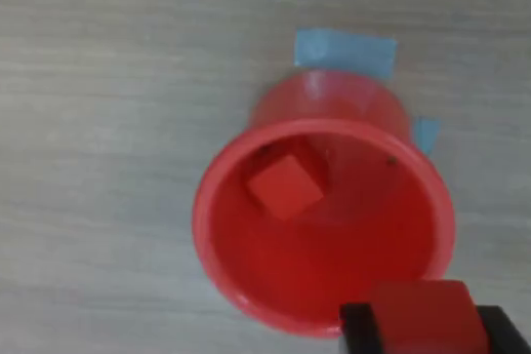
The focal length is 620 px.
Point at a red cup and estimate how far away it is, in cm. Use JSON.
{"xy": [302, 251], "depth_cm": 28.0}
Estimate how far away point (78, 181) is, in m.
0.314
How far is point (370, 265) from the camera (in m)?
0.265
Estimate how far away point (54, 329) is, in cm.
35.8
